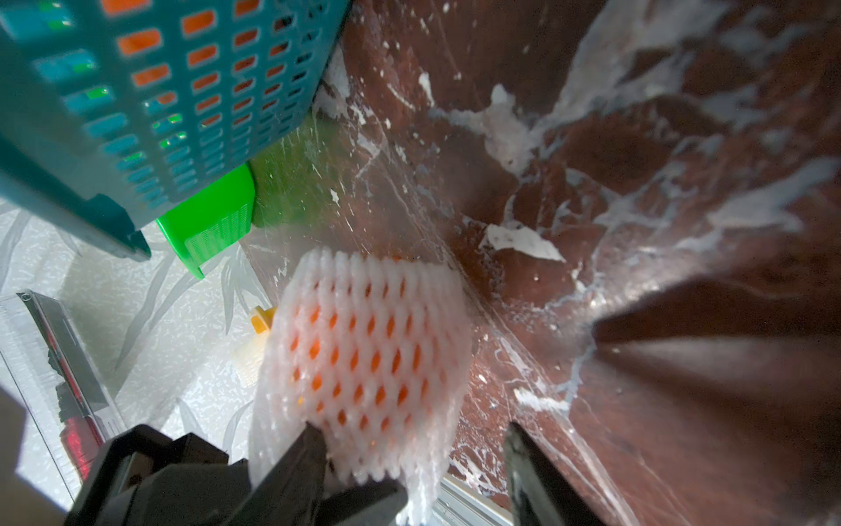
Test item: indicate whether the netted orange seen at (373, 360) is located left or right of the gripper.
Left
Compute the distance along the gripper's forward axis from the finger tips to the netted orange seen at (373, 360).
0.9 cm
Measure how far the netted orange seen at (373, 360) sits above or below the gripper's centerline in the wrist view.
2.1 cm up
